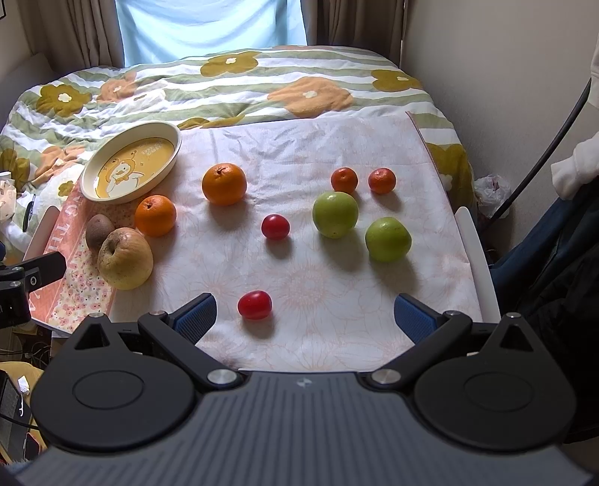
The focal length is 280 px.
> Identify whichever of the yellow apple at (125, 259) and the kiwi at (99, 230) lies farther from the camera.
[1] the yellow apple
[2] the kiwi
[2]
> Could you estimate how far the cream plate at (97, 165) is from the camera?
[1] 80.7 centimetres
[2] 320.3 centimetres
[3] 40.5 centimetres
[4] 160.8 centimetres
[3]
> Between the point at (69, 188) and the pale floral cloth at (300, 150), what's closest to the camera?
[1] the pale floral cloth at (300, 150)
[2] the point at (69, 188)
[1]
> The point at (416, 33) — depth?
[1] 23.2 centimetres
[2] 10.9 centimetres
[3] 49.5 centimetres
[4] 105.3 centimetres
[4]
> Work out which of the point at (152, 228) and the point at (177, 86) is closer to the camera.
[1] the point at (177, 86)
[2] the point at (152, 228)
[2]
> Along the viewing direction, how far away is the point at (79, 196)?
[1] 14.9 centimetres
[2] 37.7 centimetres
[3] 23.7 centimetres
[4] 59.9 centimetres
[2]
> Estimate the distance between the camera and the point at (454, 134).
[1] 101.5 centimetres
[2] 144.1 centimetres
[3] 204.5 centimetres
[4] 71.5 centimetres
[4]
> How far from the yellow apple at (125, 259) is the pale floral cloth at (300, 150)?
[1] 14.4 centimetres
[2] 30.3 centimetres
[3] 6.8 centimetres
[2]
